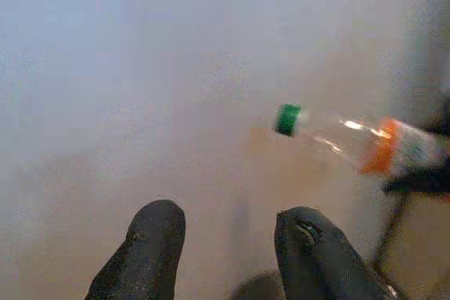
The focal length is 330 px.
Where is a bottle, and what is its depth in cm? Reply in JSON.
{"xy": [391, 147], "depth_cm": 28.4}
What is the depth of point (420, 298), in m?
0.861
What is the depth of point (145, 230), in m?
0.078
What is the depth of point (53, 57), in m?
0.268
